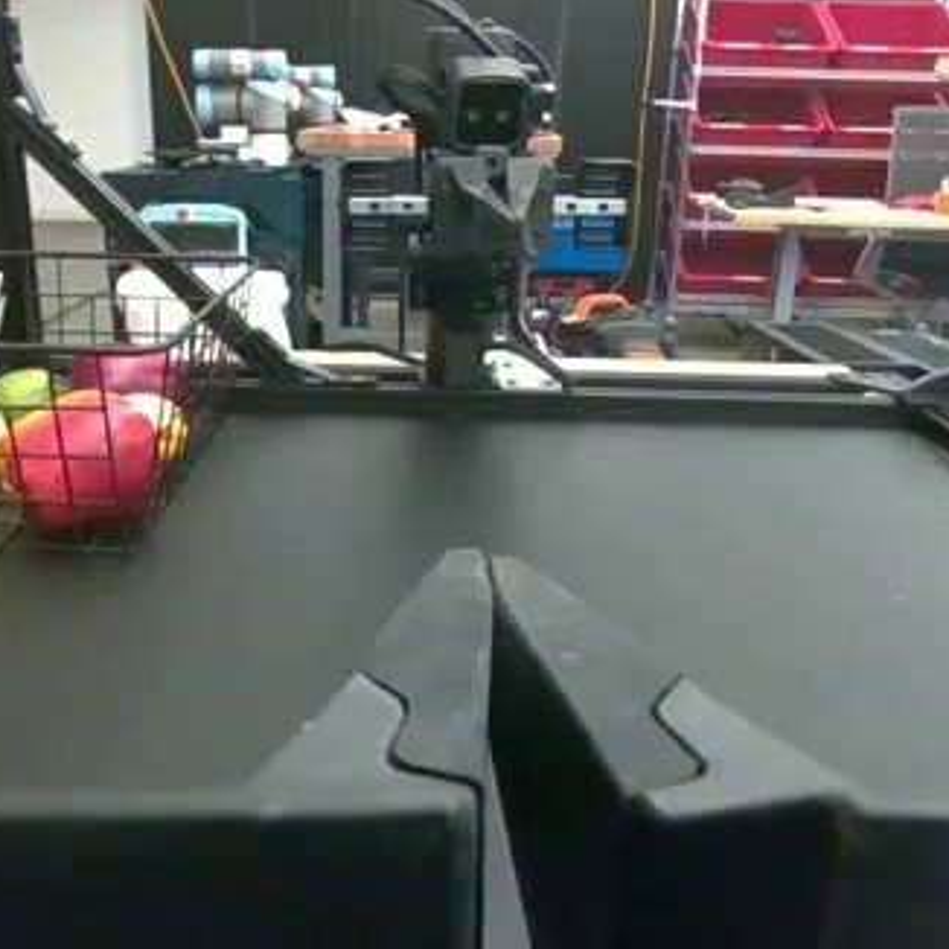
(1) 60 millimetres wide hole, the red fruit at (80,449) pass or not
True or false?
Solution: false
